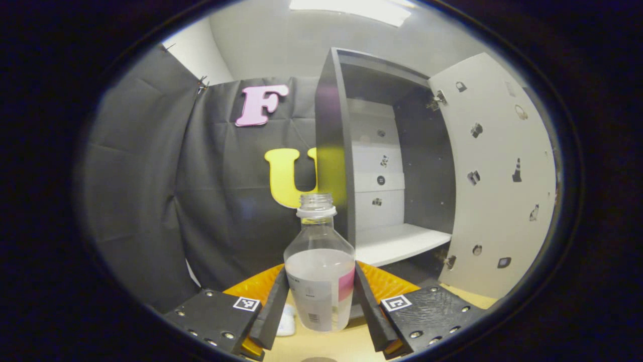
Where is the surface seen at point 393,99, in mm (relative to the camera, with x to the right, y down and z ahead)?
(373, -491, 652)

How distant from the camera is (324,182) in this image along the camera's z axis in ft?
1.869

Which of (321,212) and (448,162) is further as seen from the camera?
(448,162)

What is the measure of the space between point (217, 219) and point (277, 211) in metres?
0.366

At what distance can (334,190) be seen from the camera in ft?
1.446

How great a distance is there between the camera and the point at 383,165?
73.9cm

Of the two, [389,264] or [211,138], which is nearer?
[389,264]

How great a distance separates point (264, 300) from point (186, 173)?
3.406 feet

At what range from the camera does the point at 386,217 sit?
733 millimetres

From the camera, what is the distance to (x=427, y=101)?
49.0cm

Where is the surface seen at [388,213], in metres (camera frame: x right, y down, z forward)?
(0.338, 0.167, 0.736)

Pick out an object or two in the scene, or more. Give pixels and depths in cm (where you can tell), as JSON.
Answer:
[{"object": "dark cabinet", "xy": [333, 151], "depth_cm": 43.0}, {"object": "wooden table", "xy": [331, 344]}]

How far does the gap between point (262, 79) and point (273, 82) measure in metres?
0.098

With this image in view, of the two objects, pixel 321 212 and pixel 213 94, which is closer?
pixel 321 212

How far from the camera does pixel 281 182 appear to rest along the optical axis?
0.848 metres

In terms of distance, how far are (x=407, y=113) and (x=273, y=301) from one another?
2.912ft

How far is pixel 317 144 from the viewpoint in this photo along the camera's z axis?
716 mm

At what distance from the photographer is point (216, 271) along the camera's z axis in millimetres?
726
